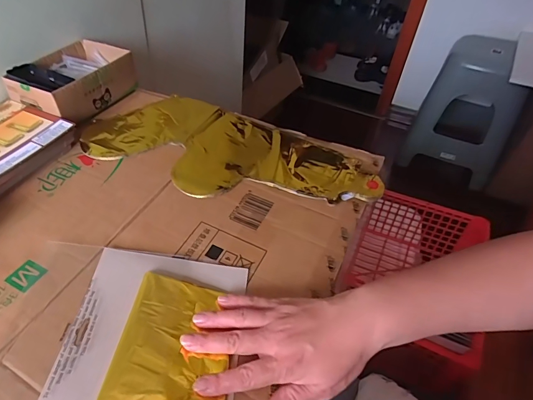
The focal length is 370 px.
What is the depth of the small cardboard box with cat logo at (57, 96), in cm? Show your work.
Edges: (11, 99), (130, 51)
True size ~ 22.4 cm
Size in pixels = sqrt((130 - 11)**2 + (99 - 51)**2) = 128 px
Depth = focal length * true size / size in pixels = 370 * 22.4 / 128 = 64.8 cm
